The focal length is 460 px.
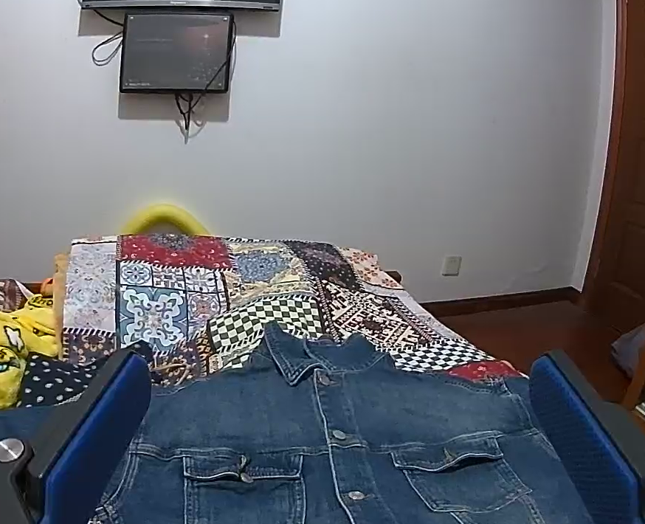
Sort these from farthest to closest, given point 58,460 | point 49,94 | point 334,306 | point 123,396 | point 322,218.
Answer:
1. point 322,218
2. point 49,94
3. point 334,306
4. point 123,396
5. point 58,460

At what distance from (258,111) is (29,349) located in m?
1.231

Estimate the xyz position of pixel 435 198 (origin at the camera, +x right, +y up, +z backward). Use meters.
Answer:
(0.486, 0.270, -1.907)

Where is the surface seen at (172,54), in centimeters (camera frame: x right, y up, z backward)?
(-51.9, 69.4, -137.1)

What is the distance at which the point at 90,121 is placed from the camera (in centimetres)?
143.8

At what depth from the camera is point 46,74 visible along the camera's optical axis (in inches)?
52.36

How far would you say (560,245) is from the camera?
7.242 ft

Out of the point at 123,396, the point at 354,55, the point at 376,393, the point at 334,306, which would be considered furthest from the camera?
the point at 354,55

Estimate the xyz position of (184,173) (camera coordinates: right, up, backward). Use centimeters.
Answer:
(-51.3, 32.2, -159.9)

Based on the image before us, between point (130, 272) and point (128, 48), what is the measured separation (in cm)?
94.9

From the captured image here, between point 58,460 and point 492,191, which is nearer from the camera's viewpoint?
point 58,460

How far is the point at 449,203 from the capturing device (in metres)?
1.933

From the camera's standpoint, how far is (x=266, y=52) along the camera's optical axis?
4.989 feet

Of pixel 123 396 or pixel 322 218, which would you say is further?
pixel 322 218

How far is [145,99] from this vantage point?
1468 millimetres

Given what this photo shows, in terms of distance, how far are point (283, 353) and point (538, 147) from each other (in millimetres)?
1859

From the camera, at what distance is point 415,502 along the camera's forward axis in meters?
0.397

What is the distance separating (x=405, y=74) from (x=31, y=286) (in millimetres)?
1519

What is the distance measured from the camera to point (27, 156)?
140.8 cm

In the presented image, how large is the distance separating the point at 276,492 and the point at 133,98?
1463 millimetres

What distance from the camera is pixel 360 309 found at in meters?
0.903

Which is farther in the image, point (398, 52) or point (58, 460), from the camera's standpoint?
point (398, 52)

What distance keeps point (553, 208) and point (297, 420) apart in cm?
204.6
